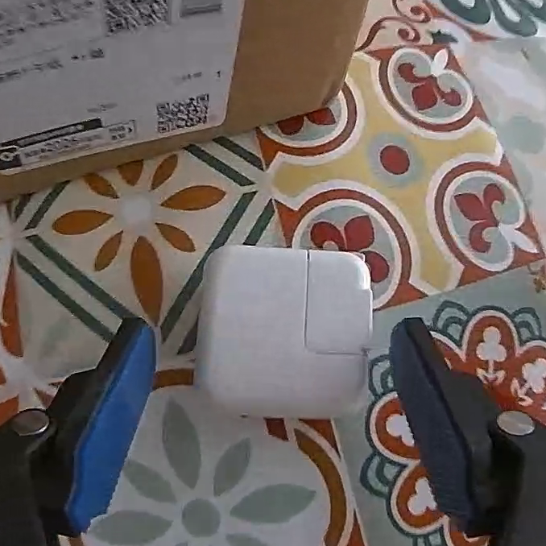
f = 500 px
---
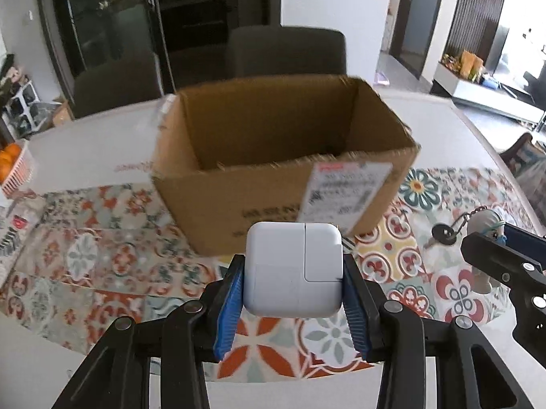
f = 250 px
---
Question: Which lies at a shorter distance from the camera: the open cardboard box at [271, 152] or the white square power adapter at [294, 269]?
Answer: the white square power adapter

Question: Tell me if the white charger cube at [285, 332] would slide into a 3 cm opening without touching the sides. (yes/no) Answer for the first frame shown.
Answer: no

